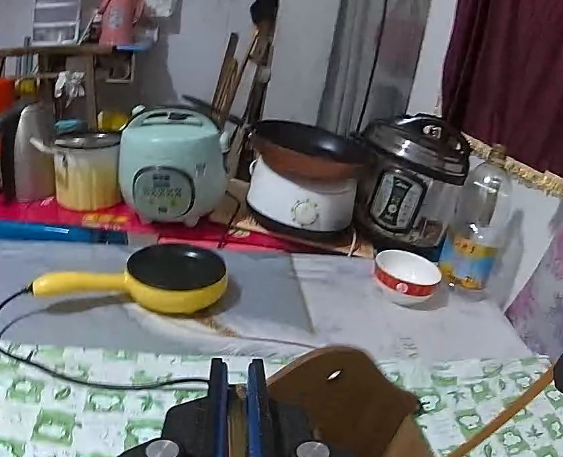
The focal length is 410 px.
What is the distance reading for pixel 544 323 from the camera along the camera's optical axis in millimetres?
642

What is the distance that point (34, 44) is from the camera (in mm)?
1561

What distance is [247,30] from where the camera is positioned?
81.78 inches

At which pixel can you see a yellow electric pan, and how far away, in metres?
[176, 279], 0.559 metres

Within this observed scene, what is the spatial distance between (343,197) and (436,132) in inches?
11.34

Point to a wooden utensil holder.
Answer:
[343,415]

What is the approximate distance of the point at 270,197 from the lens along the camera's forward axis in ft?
2.625

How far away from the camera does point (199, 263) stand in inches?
23.97

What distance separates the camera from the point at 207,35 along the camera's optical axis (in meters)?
2.051

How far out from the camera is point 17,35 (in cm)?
177.1

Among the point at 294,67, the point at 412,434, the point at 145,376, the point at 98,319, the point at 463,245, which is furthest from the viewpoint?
the point at 294,67

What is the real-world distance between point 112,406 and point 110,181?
53.7 centimetres

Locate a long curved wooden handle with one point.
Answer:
(496, 425)

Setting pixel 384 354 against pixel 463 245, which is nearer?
pixel 384 354

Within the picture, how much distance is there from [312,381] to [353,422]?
0.170ft

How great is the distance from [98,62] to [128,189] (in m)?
1.348

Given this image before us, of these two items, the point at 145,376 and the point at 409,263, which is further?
the point at 409,263

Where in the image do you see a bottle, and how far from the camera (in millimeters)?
(482,222), 702 millimeters

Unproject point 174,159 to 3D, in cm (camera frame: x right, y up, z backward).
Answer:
(-18.7, 12.6, -70.6)

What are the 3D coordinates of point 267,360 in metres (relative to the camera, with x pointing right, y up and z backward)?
(-0.016, -0.163, -0.488)

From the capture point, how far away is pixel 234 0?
6.483 feet

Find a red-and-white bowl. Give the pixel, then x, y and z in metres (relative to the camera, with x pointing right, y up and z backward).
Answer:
[407, 275], at (0.216, -0.077, -0.673)
